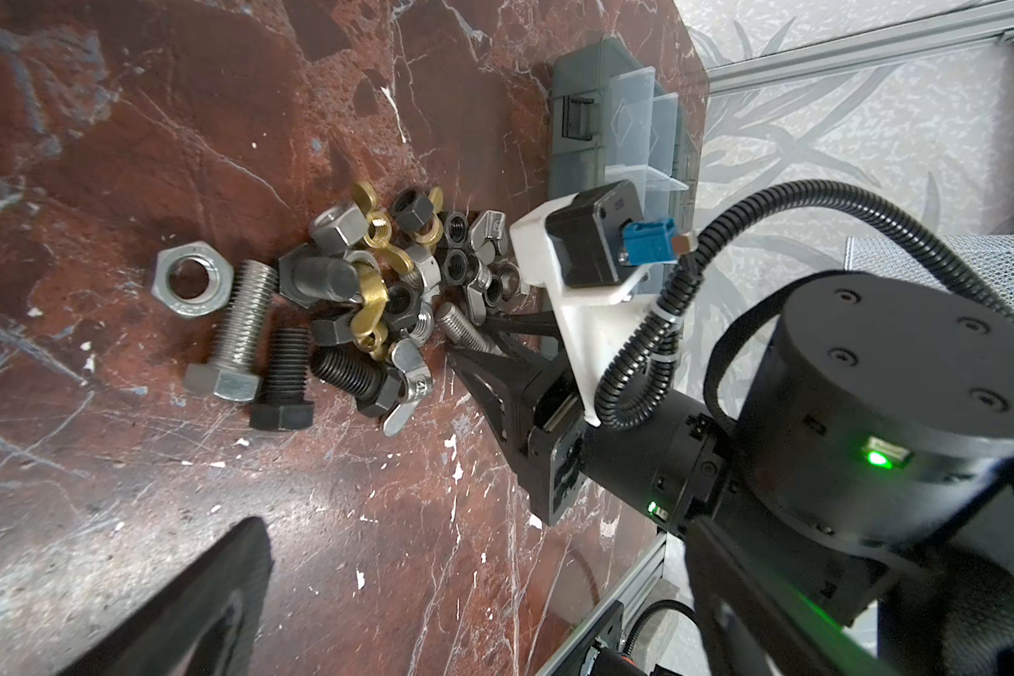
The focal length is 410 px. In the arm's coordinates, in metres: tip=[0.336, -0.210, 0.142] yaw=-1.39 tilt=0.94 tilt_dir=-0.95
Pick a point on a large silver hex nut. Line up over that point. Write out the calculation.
Large silver hex nut: at (191, 281)
Spot straight below the gripper: (266, 422)
Gap right in the picture ≈ -0.016 m
Gap up in the picture ≈ 0.052 m
Picture right, in the arm's axes = (cos(yaw), sin(yaw)) = (cos(-1.39), sin(-1.39)) = (0.180, -0.984)
Picture up, in the arm's axes = (-sin(yaw), cos(yaw)) = (0.984, 0.180)
Move = gap right × picture right + gap up × picture up = -0.016 × (0.180, -0.984) + 0.052 × (0.984, 0.180) = (0.048, 0.025) m
Goal = tip + move = (0.336, -0.210) + (0.048, 0.025) = (0.384, -0.185) m
Length of the move = √(0.048² + 0.025²) = 0.054 m
Lined up already (within 0.02 m)? 0.054 ≥ 0.02, so no
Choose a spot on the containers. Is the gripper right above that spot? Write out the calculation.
Containers: at (587, 107)
Spot straight below the gripper: (266, 422)
Gap right in the picture ≈ 0.226 m
Gap up in the picture ≈ 0.160 m
Picture right, in the arm's axes = (cos(yaw), sin(yaw)) = (cos(-1.39), sin(-1.39)) = (0.180, -0.984)
Picture up, in the arm's axes = (-sin(yaw), cos(yaw)) = (0.984, 0.180)
Move = gap right × picture right + gap up × picture up = 0.226 × (0.180, -0.984) + 0.160 × (0.984, 0.180) = (0.198, -0.194) m
Goal = tip + move = (0.336, -0.210) + (0.198, -0.194) = (0.534, -0.404) m
Length of the move = √(0.198² + (-0.194)²) = 0.277 m
Lined up (within 0.02 m)? 0.277 ≥ 0.02, so no
